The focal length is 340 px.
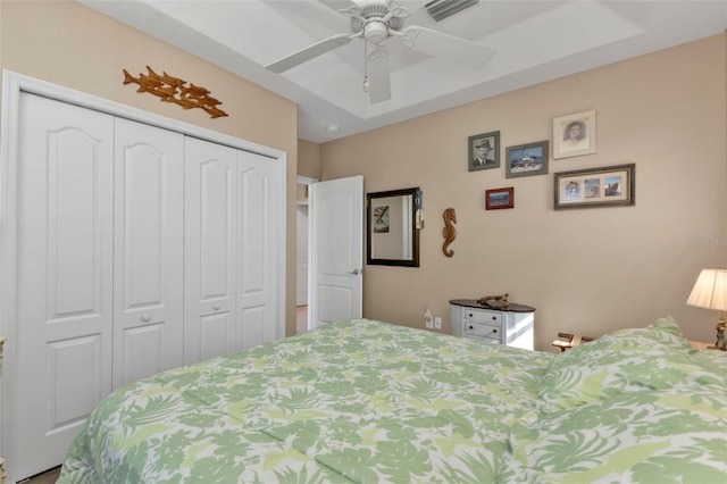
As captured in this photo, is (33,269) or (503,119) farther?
(503,119)

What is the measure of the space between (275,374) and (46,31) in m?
2.18

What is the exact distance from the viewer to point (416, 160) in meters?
3.57

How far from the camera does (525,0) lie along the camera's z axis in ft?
7.70

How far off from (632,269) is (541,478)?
2395 mm

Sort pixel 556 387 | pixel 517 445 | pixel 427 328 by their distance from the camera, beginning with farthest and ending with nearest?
pixel 427 328 > pixel 556 387 > pixel 517 445

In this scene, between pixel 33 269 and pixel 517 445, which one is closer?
pixel 517 445

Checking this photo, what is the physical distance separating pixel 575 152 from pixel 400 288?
2.02 meters

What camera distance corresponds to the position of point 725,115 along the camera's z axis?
215 centimetres

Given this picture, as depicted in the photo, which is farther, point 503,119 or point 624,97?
point 503,119

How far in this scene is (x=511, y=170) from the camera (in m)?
2.97

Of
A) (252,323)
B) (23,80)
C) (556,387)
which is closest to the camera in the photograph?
(556,387)

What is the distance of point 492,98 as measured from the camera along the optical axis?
308 cm

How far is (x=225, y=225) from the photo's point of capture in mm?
2678

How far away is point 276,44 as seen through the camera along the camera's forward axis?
8.39 feet

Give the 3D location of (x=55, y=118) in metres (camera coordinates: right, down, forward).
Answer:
(-1.69, -0.68, 1.85)

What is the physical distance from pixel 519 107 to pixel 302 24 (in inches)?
75.6

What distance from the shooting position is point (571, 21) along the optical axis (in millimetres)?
2377

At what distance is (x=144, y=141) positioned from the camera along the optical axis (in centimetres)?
222

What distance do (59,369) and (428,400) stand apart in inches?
80.9

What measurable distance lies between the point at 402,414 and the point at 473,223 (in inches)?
96.9

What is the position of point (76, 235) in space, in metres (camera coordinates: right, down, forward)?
(-1.63, -0.04, 1.92)

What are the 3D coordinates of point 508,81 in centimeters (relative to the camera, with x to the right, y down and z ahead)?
(120, -133, 279)
